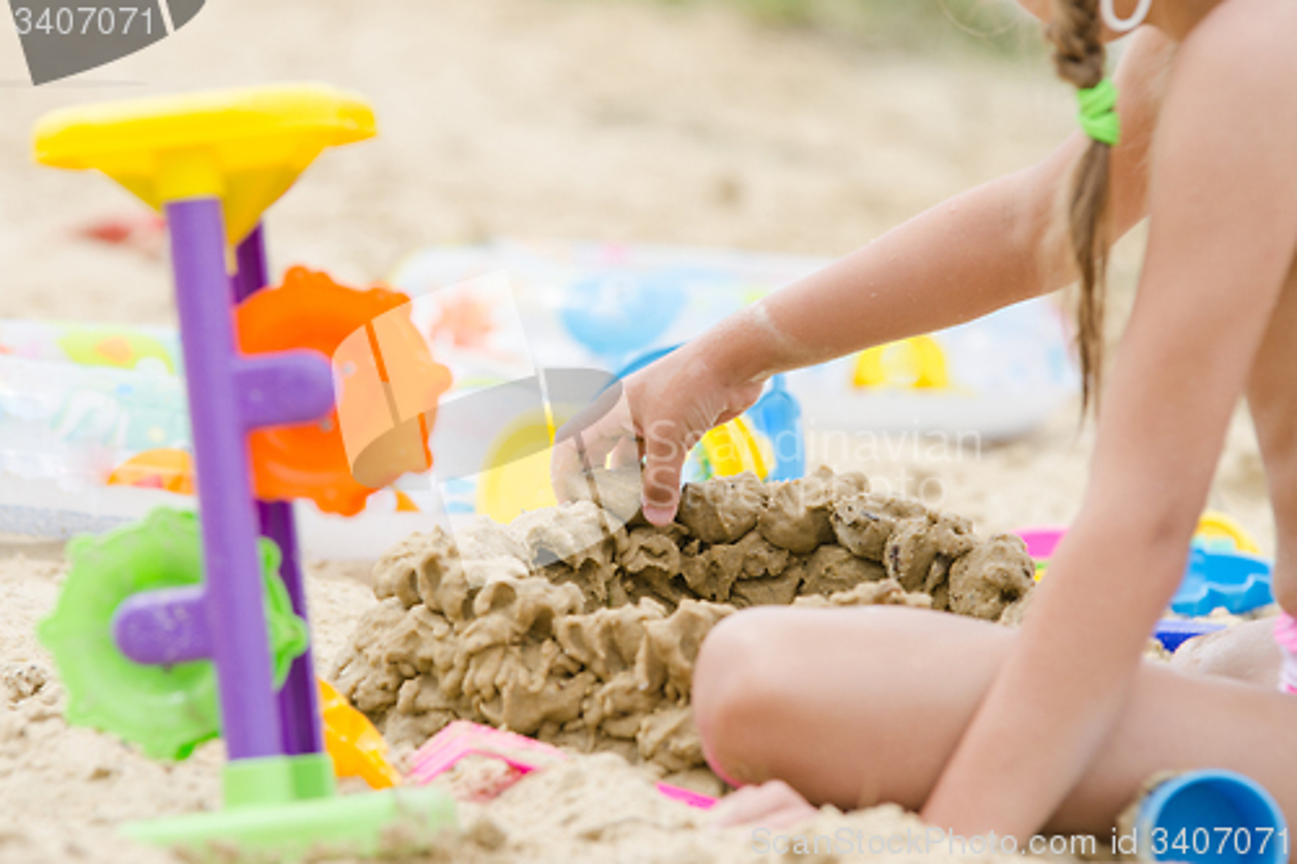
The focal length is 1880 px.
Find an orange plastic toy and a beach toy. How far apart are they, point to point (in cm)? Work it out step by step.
Orange plastic toy: pixel (322, 439), depth ≈ 87.6 cm
Beach toy: pixel (224, 413), depth ≈ 81.7 cm
Offset in the image plane ≈ 3.4 cm
Depth offset = 87.6 − 81.7 = 5.9 cm
Straight-line distance = √(offset in the image plane² + depth offset²) = √(3.4² + 5.9²) = 6.8 cm
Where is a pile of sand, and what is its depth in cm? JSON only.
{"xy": [642, 608], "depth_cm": 99.7}
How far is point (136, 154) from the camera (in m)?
0.82
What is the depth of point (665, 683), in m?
0.97
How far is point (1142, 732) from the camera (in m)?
0.89
